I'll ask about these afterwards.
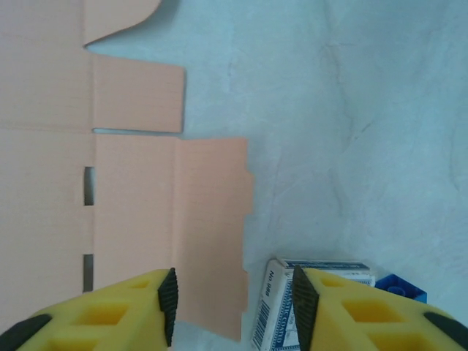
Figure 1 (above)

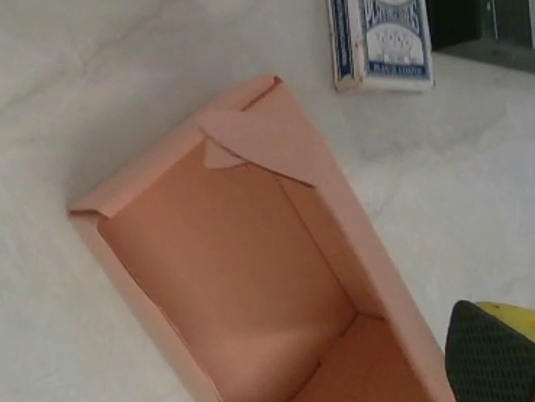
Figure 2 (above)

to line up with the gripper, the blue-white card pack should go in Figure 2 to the left.
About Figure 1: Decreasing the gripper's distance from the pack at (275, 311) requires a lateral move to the right.
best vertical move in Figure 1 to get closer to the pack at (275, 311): down
